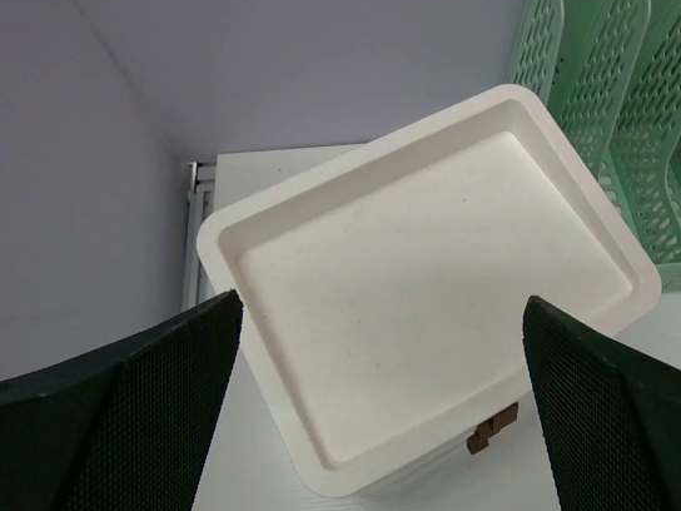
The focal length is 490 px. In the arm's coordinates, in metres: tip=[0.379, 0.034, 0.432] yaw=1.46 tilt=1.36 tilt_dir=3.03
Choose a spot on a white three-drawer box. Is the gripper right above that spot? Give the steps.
White three-drawer box: pixel (426, 281)
Going straight down, the gripper lands at: (391, 406)
Error right in the picture ~ 0.023 m
Error up in the picture ~ 0.085 m
Picture right, in the arm's axes = (cos(yaw), sin(yaw)) = (cos(1.46), sin(1.46)) = (0.111, 0.994)
Picture up, in the arm's axes = (-sin(yaw), cos(yaw)) = (-0.994, 0.111)
Move = error right * picture right + error up * picture up = 0.023 * (0.111, 0.994) + 0.085 * (-0.994, 0.111) = (-0.082, 0.032) m
Goal = tip + move = (0.379, 0.034) + (-0.082, 0.032) = (0.297, 0.066) m
Distance to move = sqrt((-0.082)**2 + 0.032**2) = 0.088 m
Lined up (within 0.02 m)? 0.088 >= 0.02, so no
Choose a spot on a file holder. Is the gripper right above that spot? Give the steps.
File holder: pixel (626, 80)
Going straight down, the gripper lands at: (391, 406)
Error right in the picture ~ 0.224 m
Error up in the picture ~ 0.315 m
Picture right, in the arm's axes = (cos(yaw), sin(yaw)) = (cos(1.46), sin(1.46)) = (0.111, 0.994)
Picture up, in the arm's axes = (-sin(yaw), cos(yaw)) = (-0.994, 0.111)
Move = error right * picture right + error up * picture up = 0.224 * (0.111, 0.994) + 0.315 * (-0.994, 0.111) = (-0.288, 0.258) m
Goal = tip + move = (0.379, 0.034) + (-0.288, 0.258) = (0.091, 0.292) m
Distance to move = sqrt((-0.288)**2 + 0.258**2) = 0.387 m
Lined up (within 0.02 m)? 0.387 >= 0.02, so no
